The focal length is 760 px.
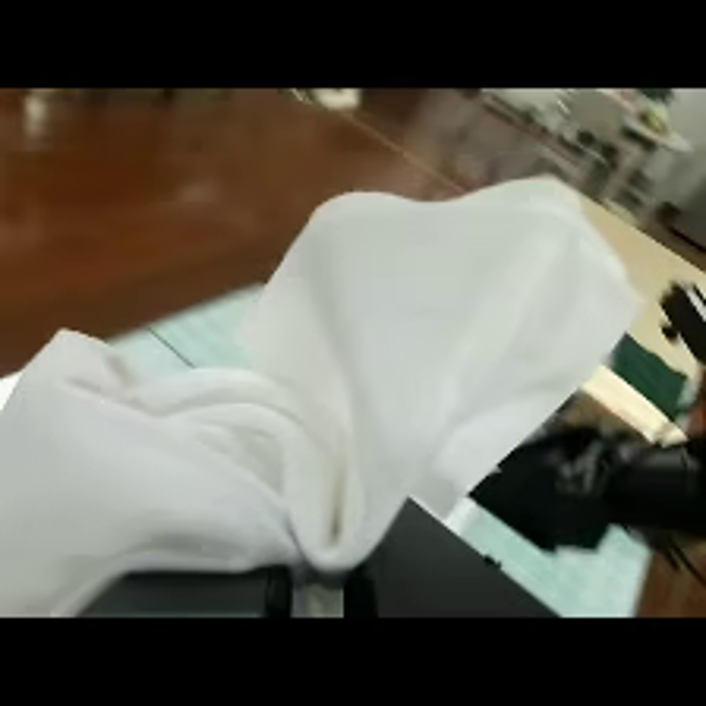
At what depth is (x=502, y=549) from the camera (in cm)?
100.0

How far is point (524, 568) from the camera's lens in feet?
3.254

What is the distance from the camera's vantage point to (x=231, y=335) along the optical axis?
42.83 inches
